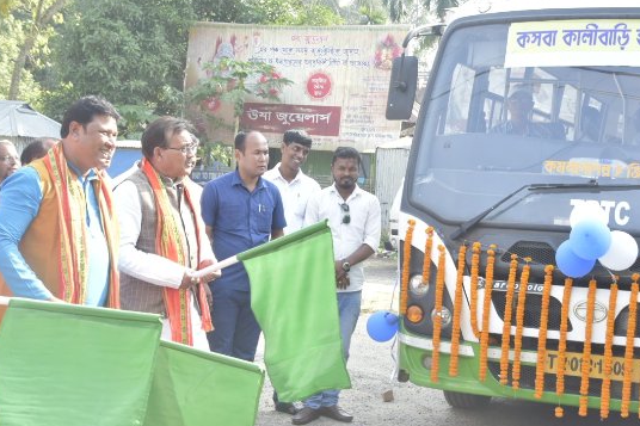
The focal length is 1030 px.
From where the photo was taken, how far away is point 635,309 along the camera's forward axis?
5095 mm

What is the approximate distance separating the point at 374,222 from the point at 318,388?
7.50 feet

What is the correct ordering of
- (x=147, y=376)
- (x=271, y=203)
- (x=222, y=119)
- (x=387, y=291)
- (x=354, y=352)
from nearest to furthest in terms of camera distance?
(x=147, y=376) < (x=271, y=203) < (x=354, y=352) < (x=387, y=291) < (x=222, y=119)

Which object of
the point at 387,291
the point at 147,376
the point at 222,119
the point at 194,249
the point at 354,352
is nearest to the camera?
the point at 147,376

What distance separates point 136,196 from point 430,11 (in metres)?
41.1

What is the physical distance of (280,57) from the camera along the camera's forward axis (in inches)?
843

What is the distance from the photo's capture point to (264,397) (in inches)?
281

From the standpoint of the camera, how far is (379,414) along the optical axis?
22.0 feet

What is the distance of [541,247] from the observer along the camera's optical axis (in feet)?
17.6

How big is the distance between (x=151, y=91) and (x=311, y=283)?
56.3 feet

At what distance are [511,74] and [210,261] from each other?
2.08 m

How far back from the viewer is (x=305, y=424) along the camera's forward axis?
638 cm

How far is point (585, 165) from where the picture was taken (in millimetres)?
5523

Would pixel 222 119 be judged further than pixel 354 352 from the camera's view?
Yes

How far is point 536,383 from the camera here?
5338 mm

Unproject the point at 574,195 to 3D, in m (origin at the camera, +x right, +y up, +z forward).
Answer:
(1.36, 0.10, 5.42)

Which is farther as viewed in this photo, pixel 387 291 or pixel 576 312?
pixel 387 291

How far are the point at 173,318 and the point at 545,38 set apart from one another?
104 inches

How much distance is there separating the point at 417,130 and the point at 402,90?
0.47 m

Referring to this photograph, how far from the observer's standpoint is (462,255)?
551cm

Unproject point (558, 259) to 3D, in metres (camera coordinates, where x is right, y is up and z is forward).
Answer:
(1.21, -0.24, 5.17)

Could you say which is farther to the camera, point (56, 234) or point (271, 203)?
point (271, 203)

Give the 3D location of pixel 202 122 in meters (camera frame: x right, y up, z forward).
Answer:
(-2.46, 1.90, 21.59)
